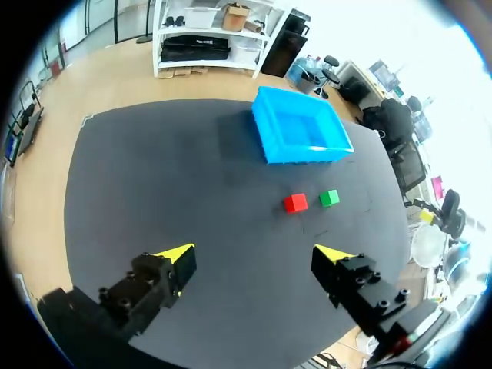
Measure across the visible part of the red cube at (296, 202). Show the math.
Physical size: about 4.4 cm
Edges: (284, 206), (306, 200)
Apparent size = sqrt((306 - 284)^2 + (206 - 200)^2) = 23 px
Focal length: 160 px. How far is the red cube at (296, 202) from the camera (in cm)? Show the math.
Depth = focal length * physical size / apparent size = 160 * 4.4 / 23 = 30.6 cm
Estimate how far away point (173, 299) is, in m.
0.06
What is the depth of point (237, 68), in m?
1.52
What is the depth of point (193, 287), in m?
0.20
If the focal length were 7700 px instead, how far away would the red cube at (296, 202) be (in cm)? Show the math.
Depth = focal length * physical size / apparent size = 7700 * 4.4 / 23 = 1473.0 cm
